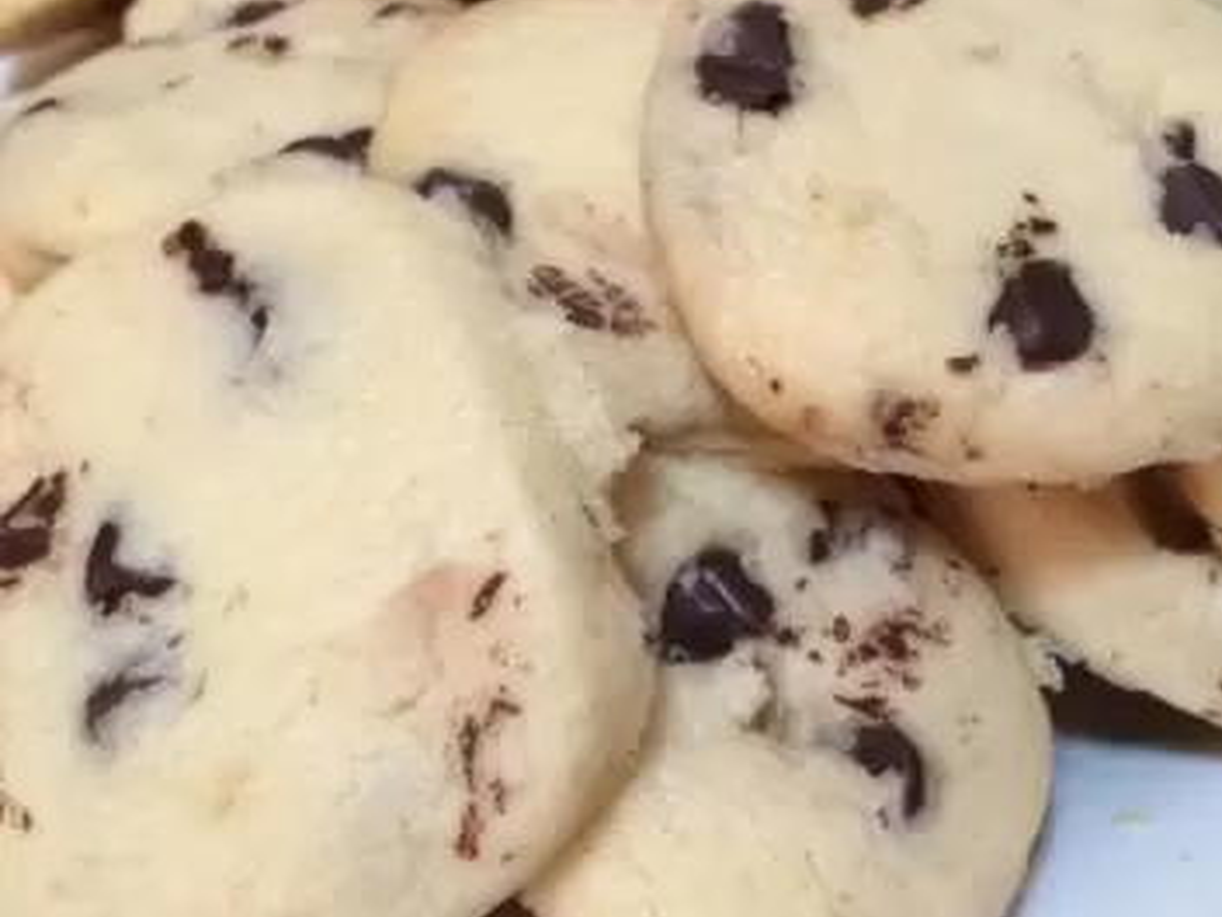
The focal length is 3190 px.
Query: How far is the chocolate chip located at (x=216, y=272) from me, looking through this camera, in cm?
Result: around 25.0 cm
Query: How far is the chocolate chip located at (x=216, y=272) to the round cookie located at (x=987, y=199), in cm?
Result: around 6.1 cm
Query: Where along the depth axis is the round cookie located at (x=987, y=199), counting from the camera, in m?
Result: around 0.253 m
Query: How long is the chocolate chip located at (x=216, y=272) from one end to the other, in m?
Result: around 0.010 m
